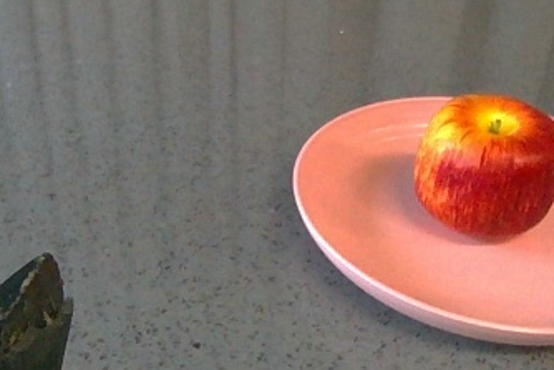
Prompt: Find the left/right offset of the plate located at x=518, y=289 relative to the tips of the gripper. Use mm. Number only. Count right as positive.
Response: +109

Prompt: how far is the apple located at x=488, y=166 in front of gripper along the direction its pointing
Use mm. Number only.
Response: 174

Prompt: How should I move, left or right, to get my gripper in line with the apple located at x=488, y=166?
Response: right

Prompt: What vertical correction in the tool frame aligns the tool tip with the plate located at x=518, y=289? Use mm. Number only. Positive means down.
Response: +153

Prompt: In the approach direction, what's the distance between the fingertips and the plate located at x=518, y=289? Use mm. Number only.
Response: 152

